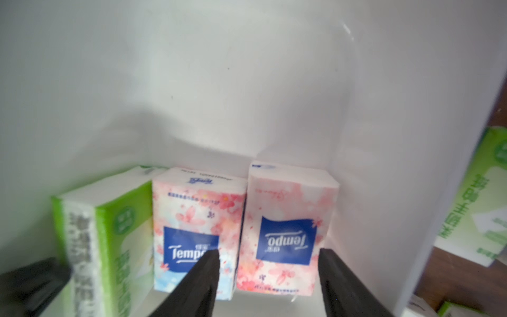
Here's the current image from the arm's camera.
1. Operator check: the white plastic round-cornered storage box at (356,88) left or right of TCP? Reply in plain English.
The answer is right.
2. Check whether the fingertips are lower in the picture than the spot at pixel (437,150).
Yes.
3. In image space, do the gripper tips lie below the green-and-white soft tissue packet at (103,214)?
Yes.
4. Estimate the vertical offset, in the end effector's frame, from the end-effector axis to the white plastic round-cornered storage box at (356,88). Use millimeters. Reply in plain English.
It's 75 mm up in the gripper's frame.
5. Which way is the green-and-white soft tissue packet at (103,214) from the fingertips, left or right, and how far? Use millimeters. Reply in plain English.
It comes to 73 mm to the left.
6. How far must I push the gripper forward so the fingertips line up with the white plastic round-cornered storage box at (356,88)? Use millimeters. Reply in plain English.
About 62 mm.
